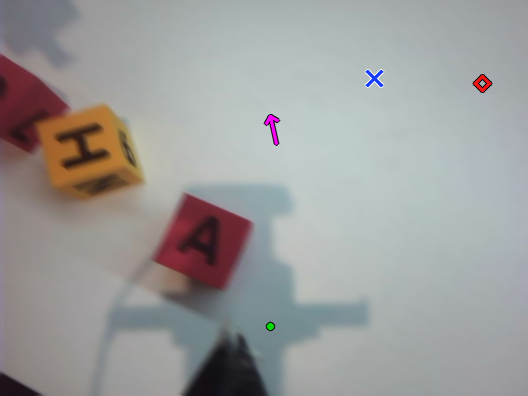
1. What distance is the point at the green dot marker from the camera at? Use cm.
approximately 29.4cm
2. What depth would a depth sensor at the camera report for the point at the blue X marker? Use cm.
approximately 34.6cm
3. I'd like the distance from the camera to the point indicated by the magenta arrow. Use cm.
approximately 33.3cm
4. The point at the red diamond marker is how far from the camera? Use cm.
approximately 35.1cm
